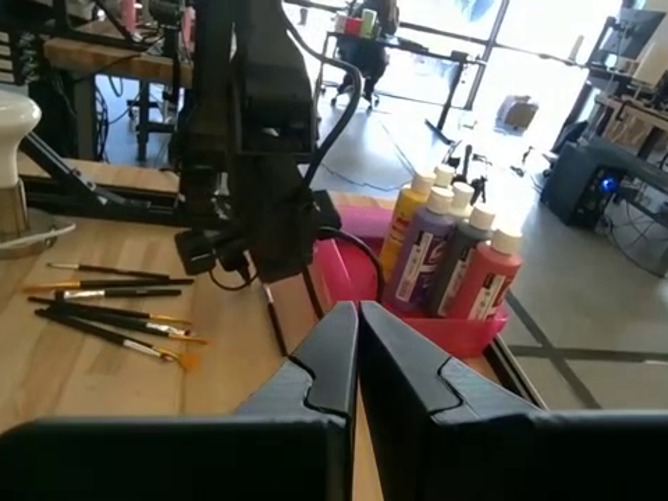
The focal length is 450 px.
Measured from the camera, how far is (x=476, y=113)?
4.527m

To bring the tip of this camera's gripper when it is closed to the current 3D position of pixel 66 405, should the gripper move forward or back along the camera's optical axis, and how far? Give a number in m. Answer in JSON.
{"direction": "forward", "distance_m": 0.270}

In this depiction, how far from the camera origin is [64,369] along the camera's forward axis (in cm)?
40.8

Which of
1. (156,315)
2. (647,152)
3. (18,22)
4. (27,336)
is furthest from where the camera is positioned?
(647,152)

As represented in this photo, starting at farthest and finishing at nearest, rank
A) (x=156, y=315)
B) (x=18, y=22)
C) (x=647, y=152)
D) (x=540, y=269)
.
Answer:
(x=647, y=152), (x=540, y=269), (x=18, y=22), (x=156, y=315)

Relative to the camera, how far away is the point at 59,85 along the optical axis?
4.876 feet

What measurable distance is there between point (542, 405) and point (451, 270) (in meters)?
0.173

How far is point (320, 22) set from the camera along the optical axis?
3804 millimetres

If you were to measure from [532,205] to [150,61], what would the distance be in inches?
116.75

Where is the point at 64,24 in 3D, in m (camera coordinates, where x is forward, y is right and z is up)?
(1.455, -0.892, 0.749)

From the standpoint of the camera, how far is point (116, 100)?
10.009 ft

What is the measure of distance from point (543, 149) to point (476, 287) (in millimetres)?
4329

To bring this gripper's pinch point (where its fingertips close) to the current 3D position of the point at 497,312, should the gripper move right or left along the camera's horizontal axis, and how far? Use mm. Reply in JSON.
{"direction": "right", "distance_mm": 177}

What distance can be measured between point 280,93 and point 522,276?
7.876 ft

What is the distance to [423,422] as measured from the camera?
0.061 metres

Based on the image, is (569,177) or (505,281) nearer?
(505,281)

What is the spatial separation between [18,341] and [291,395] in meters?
0.471

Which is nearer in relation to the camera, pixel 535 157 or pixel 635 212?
pixel 635 212

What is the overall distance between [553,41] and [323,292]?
458.2cm

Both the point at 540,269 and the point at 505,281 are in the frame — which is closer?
the point at 505,281

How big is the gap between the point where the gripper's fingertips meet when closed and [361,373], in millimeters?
18

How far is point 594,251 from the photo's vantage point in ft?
9.763

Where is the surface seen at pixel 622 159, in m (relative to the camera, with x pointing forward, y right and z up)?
(3.054, 1.938, 0.612)

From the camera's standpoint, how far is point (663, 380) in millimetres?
1960

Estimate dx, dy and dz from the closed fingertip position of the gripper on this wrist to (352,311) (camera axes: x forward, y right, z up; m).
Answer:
(-0.011, -0.004, 0.004)

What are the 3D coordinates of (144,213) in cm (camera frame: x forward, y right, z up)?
(63.4, -26.9, 5.2)

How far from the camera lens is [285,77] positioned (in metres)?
0.386
